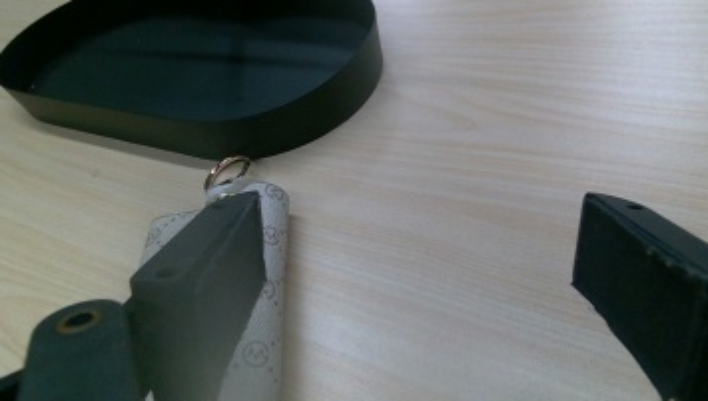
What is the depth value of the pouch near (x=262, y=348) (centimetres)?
15.1 cm.
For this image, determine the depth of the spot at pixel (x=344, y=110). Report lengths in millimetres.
243 mm.
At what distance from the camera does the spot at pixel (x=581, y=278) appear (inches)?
3.6 in.
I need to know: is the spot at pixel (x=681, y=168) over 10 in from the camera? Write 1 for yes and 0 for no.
0
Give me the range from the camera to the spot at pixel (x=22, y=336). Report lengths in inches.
7.9 in.
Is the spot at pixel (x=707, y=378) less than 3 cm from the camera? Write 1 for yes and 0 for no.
0
